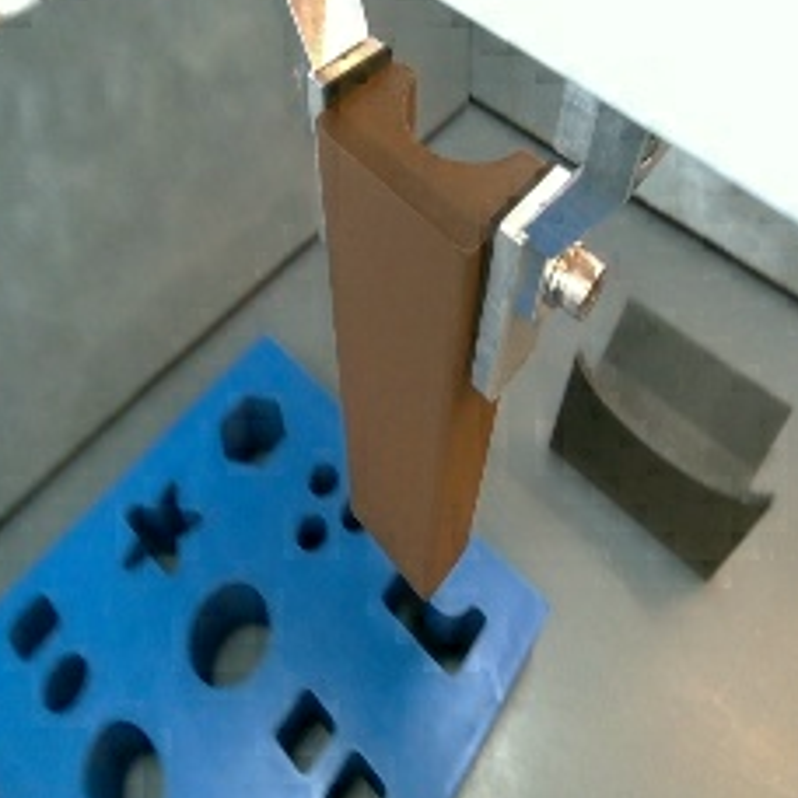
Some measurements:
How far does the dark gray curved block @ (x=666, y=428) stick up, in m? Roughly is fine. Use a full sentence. In this pose, the height of the dark gray curved block @ (x=666, y=428) is 0.06 m.
